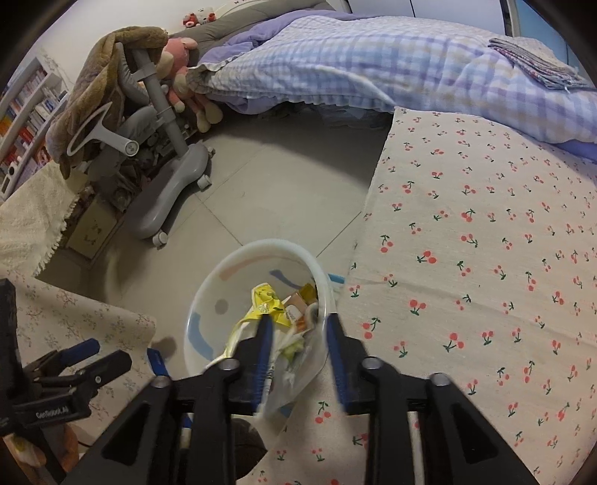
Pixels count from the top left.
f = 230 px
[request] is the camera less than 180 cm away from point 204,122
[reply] yep
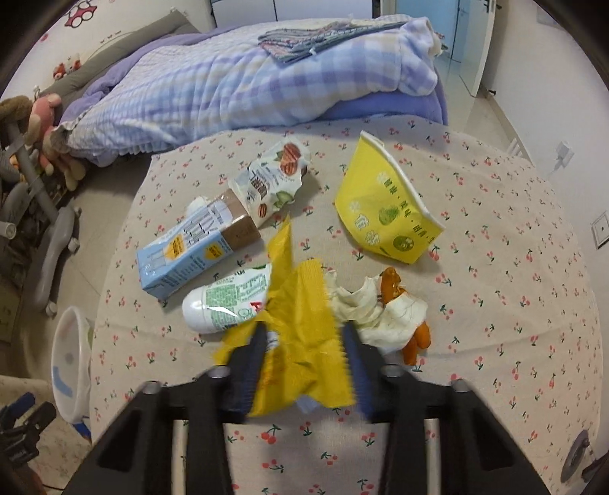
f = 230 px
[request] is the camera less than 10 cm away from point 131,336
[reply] nope
